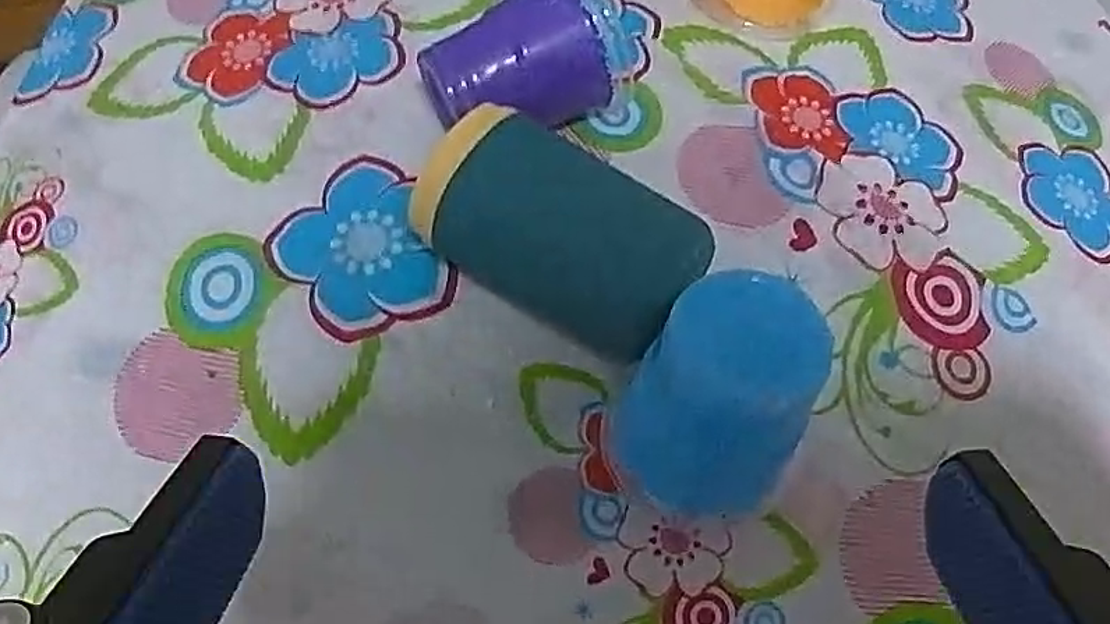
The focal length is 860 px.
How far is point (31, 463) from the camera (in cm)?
28.0
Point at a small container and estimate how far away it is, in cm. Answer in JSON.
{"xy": [707, 425], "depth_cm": 25.5}
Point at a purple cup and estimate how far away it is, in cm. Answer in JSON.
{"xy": [529, 55], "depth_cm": 36.7}
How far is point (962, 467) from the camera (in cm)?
10.3
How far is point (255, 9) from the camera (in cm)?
45.5
